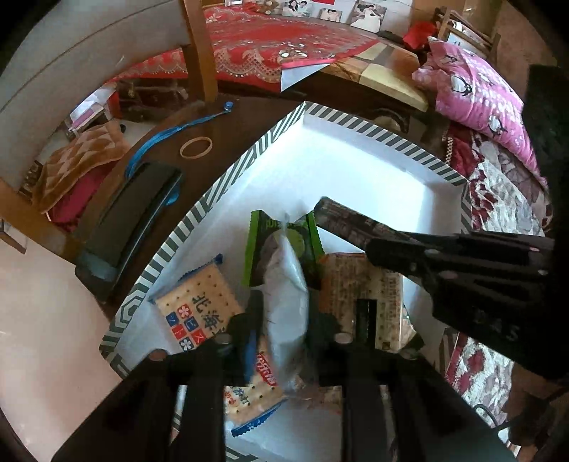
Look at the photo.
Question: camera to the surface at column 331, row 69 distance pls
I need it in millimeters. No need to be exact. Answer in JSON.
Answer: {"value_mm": 369}

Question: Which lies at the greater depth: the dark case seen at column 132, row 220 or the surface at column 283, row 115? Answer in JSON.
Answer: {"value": "surface at column 283, row 115"}

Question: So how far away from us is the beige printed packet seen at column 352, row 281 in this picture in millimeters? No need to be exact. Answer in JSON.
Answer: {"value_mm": 136}

